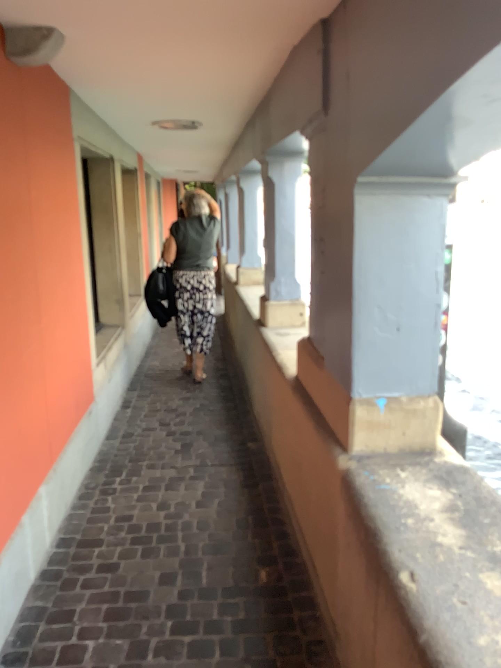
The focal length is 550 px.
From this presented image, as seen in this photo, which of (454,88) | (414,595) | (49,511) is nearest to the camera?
(454,88)

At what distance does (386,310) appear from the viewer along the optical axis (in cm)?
170

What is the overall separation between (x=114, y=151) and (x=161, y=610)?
3438 millimetres

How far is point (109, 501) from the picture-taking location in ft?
9.12

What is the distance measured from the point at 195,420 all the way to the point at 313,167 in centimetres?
242

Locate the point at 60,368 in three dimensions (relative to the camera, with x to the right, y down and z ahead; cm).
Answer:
(-92, 20, 267)

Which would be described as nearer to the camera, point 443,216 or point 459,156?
point 459,156

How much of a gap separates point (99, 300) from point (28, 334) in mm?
2230

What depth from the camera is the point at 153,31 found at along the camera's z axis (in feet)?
6.99

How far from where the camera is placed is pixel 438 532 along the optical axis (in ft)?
4.48

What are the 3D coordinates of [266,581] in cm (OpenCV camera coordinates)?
(7, 102, 220)

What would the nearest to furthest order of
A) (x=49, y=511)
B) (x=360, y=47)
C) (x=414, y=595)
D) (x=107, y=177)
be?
1. (x=414, y=595)
2. (x=360, y=47)
3. (x=49, y=511)
4. (x=107, y=177)

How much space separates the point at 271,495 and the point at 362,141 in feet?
6.33

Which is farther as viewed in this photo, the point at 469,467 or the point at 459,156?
the point at 469,467

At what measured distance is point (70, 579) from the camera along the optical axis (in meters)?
2.20

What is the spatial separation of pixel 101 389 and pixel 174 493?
1038mm

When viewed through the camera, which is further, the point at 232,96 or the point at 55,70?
the point at 232,96

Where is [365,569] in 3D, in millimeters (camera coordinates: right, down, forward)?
(285, 596, 1360)

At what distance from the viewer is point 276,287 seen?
3.82 meters

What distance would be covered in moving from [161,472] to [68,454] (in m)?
0.58

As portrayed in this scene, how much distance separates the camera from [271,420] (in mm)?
3039

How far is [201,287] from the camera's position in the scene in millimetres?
4652

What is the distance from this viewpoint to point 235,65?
2.58 m
